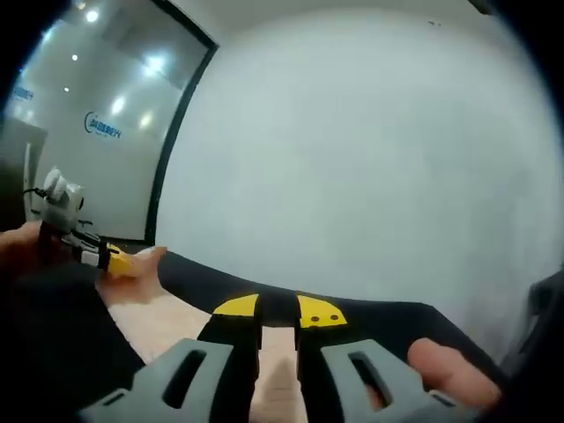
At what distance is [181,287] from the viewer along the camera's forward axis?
391 mm

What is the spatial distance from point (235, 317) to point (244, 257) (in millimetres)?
575

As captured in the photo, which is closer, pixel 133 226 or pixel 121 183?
pixel 121 183

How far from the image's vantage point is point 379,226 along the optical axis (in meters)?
0.48

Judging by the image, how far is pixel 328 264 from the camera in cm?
52.2

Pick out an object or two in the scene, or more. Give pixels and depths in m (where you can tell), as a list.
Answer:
- table (379,322): 0.299 m
- towel (167,322)

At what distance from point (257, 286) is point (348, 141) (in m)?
0.54

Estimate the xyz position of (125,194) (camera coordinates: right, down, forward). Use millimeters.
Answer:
(-802, -85, 714)

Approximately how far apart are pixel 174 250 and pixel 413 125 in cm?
113.4

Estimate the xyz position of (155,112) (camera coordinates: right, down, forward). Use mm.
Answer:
(-730, -574, 792)

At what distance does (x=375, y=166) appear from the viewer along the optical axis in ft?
1.66

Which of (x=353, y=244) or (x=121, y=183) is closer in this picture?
(x=353, y=244)

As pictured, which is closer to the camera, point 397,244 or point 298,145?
point 397,244

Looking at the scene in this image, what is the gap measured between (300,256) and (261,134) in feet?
1.57

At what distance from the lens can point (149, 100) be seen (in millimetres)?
726

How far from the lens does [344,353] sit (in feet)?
0.17

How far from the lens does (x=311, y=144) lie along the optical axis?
23.59 inches

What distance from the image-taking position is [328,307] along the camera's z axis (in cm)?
9.2
